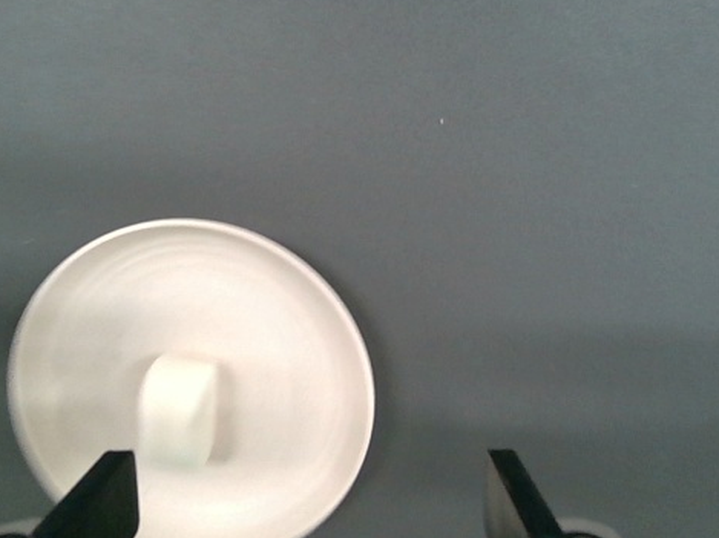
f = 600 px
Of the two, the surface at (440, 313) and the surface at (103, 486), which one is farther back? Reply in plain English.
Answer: The surface at (440, 313) is more distant.
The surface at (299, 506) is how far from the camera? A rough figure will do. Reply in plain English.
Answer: The camera is 0.33 m from the surface at (299, 506).
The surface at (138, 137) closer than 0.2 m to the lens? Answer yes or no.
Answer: no
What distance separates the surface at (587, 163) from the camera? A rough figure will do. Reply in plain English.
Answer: 0.32 m from the camera.
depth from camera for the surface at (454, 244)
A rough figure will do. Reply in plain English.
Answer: Estimated at 0.33 m.
